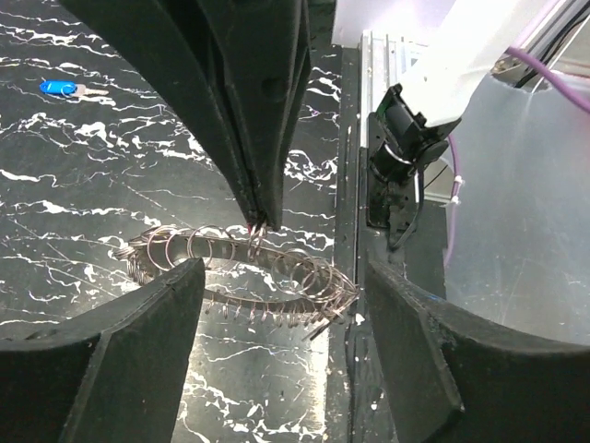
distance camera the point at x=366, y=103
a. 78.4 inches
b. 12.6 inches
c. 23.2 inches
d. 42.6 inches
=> c
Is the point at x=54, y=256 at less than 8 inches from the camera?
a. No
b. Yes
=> a
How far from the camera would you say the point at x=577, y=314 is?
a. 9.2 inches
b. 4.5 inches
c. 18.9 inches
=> c
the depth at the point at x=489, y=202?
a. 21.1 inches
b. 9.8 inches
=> a
